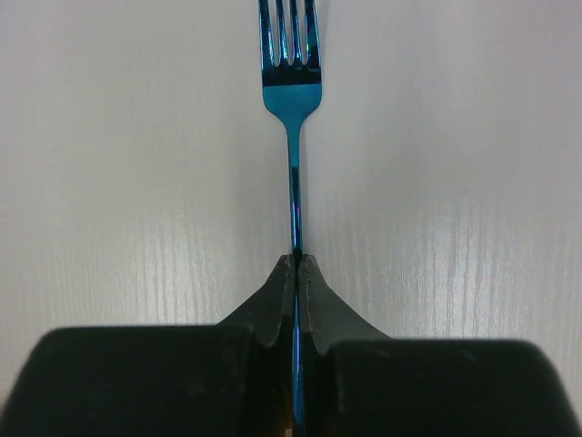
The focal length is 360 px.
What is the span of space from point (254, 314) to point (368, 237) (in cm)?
7.2

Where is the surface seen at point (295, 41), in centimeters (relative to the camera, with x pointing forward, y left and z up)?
(13.3, 0.0, 6.7)

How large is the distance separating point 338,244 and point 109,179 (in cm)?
10.1

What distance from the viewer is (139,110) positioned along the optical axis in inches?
5.74

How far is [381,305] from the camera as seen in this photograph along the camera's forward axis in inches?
5.73

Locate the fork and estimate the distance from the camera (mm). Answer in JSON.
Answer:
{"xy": [291, 91], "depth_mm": 135}

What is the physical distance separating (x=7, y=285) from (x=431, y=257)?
18.9 centimetres

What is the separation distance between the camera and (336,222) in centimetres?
14.3

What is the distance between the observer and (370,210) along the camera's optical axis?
14.1cm

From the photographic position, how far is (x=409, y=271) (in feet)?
0.47

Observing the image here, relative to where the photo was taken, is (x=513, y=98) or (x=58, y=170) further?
(x=58, y=170)

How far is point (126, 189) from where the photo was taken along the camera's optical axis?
0.494 feet

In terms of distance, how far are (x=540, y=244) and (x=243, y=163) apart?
121 mm

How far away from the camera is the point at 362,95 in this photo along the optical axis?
0.14m

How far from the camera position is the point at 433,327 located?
14.4cm

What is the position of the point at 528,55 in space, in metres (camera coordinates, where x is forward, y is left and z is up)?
(0.129, -0.085, 0.060)

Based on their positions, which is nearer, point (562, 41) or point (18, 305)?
point (562, 41)
